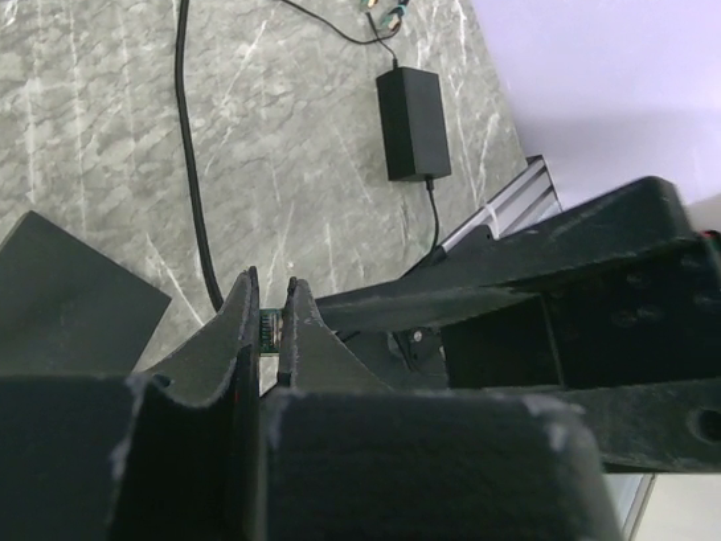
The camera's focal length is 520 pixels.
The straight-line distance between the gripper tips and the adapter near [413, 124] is 37 cm.
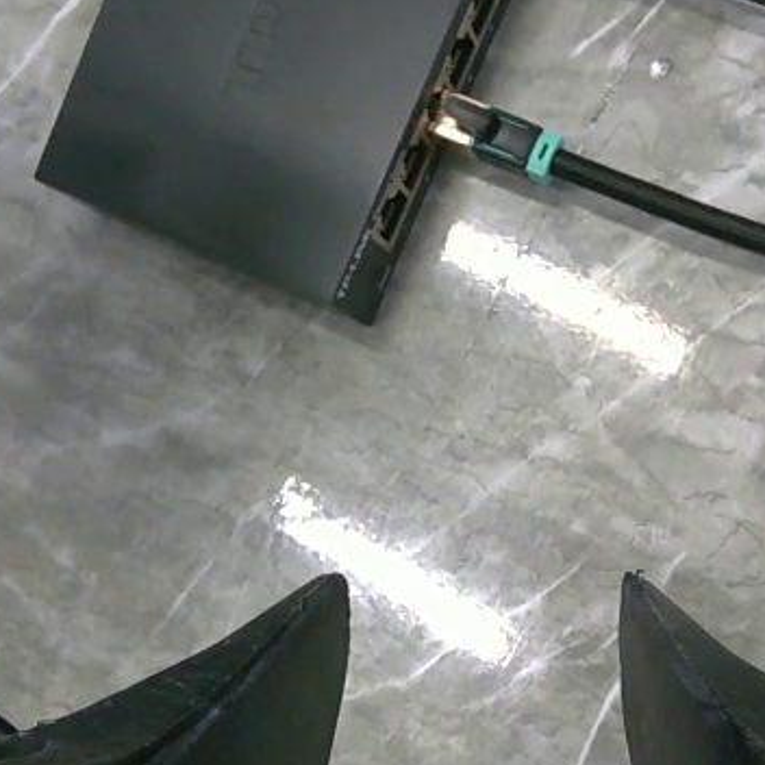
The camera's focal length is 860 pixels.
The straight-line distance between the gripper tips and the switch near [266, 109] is 15 cm.
